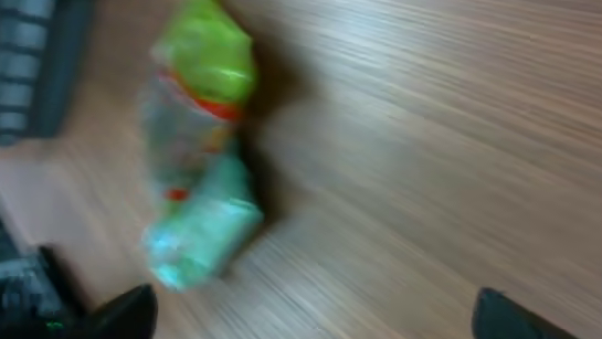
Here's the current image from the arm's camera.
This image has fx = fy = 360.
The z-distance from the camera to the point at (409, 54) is 199 mm.
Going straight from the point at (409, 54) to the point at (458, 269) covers 119 mm.
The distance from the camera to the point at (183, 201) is 261 mm.
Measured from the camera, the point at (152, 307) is 97 mm away.
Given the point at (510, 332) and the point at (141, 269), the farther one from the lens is the point at (141, 269).
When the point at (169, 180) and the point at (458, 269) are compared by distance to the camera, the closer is the point at (458, 269).
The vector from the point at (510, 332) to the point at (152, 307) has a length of 88 mm.
